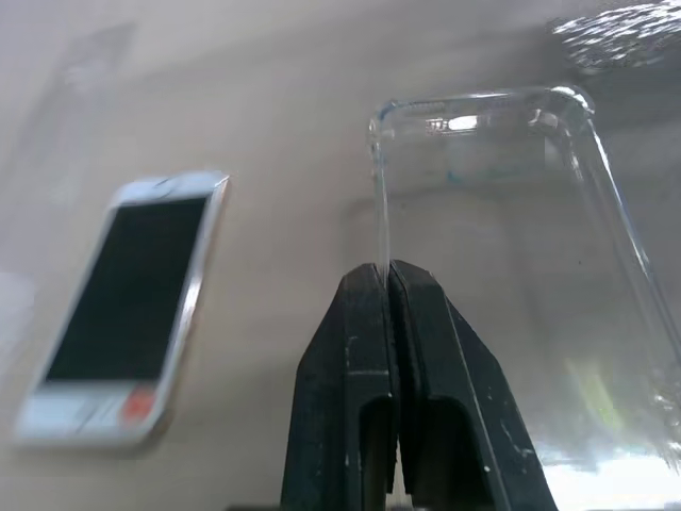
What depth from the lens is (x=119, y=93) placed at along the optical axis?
0.26m

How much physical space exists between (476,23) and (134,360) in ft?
0.74

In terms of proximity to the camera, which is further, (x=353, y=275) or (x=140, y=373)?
(x=140, y=373)

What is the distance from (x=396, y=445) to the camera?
0.07m

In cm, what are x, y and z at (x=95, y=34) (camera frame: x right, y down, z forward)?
(-18.3, -16.5, 30.9)

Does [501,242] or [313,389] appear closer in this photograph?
[313,389]

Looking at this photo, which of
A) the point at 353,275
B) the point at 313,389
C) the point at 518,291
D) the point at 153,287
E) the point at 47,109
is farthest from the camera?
the point at 47,109

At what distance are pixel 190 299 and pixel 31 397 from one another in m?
0.07

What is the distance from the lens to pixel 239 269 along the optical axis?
16.5 centimetres

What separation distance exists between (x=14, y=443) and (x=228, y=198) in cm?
11.9

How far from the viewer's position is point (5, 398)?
0.15m

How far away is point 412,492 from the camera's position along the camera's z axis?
0.07m

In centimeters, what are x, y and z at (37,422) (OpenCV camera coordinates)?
(-10.7, 5.9, 14.6)

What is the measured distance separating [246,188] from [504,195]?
0.355 ft

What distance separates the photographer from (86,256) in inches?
7.30

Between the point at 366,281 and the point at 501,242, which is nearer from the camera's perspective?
the point at 366,281

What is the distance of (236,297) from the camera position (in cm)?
15.9

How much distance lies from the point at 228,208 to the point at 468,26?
0.15m

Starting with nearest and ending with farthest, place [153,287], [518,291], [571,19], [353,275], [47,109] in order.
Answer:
[353,275] < [518,291] < [153,287] < [571,19] < [47,109]

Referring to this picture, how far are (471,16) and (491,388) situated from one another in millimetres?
221

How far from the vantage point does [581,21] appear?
200 mm

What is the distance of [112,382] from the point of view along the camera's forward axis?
0.487 ft

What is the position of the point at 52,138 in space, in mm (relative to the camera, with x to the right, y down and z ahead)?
(-172, -70, 248)
